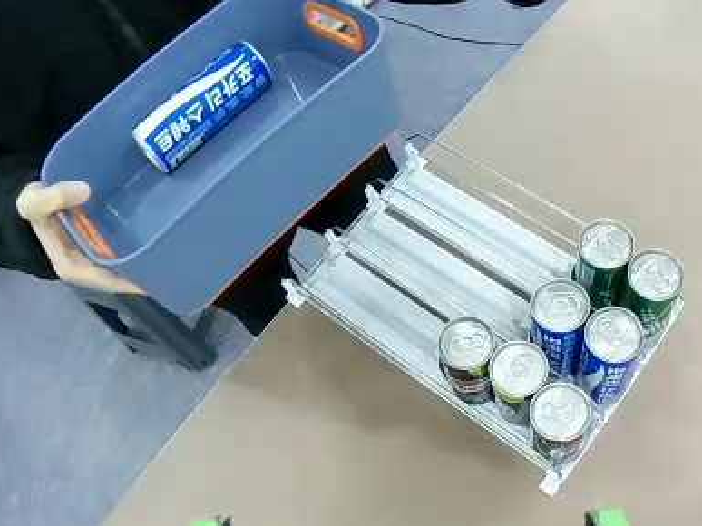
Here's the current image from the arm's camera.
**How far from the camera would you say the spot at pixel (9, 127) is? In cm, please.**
62.3 centimeters

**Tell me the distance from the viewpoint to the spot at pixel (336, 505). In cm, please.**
64.8 centimeters

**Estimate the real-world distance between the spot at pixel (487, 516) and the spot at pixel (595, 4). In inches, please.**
29.1 inches

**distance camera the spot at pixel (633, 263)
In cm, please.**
53.8 centimeters

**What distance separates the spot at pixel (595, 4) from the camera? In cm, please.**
88.2 centimeters

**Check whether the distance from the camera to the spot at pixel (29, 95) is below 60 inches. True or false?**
true

